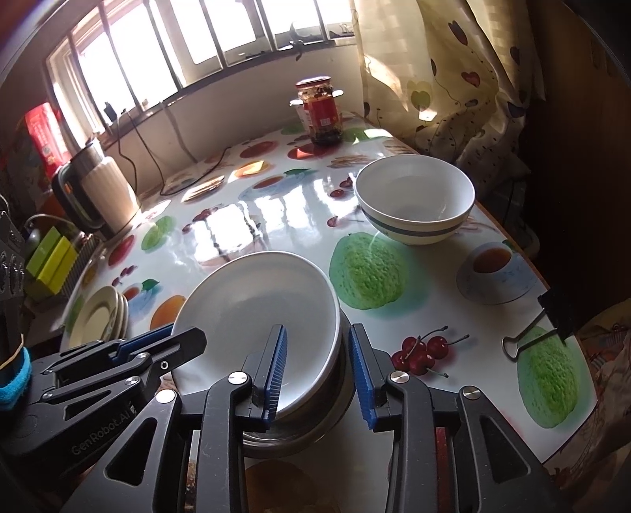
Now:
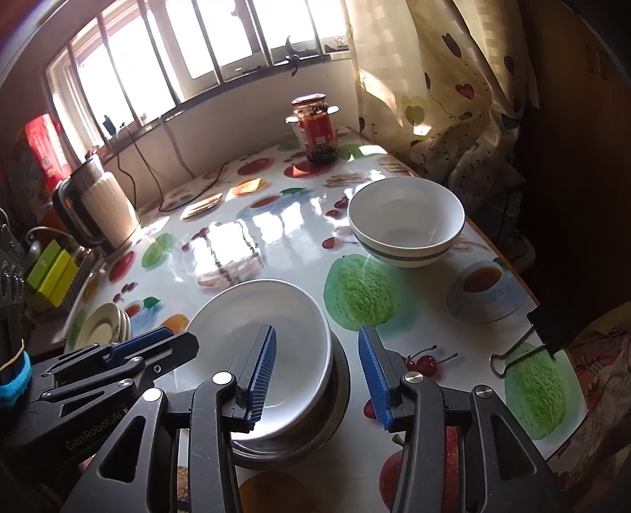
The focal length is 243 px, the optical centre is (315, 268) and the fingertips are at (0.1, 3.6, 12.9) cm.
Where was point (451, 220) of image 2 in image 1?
[461, 196]
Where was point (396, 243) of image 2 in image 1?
[406, 217]
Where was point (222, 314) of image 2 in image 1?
[220, 290]
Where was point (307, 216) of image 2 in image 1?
[310, 196]
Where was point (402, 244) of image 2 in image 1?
[411, 217]
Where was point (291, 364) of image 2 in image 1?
[296, 342]
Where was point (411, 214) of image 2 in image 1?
[419, 191]
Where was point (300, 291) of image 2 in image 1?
[308, 264]
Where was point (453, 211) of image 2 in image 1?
[462, 188]
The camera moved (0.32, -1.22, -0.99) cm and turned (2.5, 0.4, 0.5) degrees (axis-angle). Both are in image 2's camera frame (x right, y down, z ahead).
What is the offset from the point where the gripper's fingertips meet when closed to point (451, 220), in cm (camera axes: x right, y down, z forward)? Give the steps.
In image 1: (461, 196)
Lens distortion: too large to triangulate
Depth ≈ 19.9 cm
Right of the camera ≈ 12.8 cm
Down from the camera ≈ -4.5 cm
From the fingertips = (right, down, depth) - fingertips = (12.8, -4.5, 19.9) - (0.1, 3.6, 12.9) = (12.7, -8.1, 7.0) cm
Between the fingers? no
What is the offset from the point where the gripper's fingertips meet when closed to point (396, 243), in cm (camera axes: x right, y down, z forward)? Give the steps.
In image 1: (406, 217)
Lens distortion: too large to triangulate
Depth ≈ 24.3 cm
Right of the camera ≈ 8.5 cm
Down from the camera ≈ -2.6 cm
From the fingertips = (right, down, depth) - fingertips = (8.5, -2.6, 24.3) - (0.1, 3.6, 12.9) = (8.4, -6.2, 11.4) cm
Between the fingers? no
